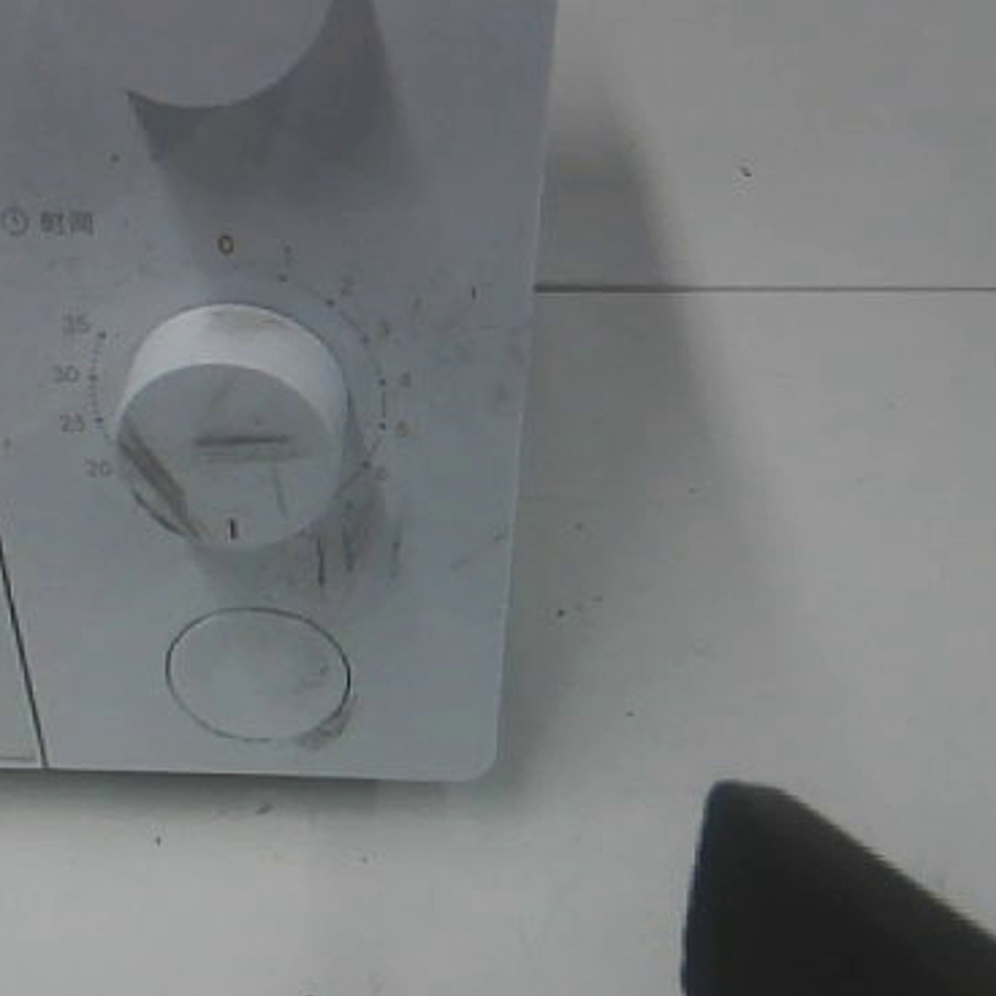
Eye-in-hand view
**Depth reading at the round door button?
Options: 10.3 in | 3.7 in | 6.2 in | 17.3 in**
10.3 in

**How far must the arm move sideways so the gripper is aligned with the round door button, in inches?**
left by 0.2 in

